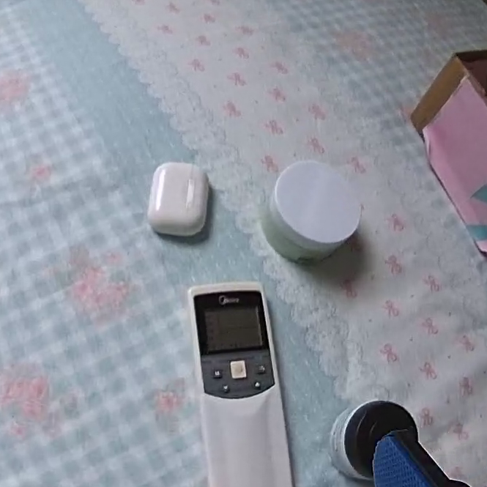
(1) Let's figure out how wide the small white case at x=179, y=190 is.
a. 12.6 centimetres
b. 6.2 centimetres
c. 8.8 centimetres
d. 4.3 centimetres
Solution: d
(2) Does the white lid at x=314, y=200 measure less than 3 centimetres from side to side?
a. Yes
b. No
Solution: b
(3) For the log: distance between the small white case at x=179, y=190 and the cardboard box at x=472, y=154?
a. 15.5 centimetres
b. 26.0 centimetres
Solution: b
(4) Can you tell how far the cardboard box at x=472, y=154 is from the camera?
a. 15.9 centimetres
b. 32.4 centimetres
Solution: b
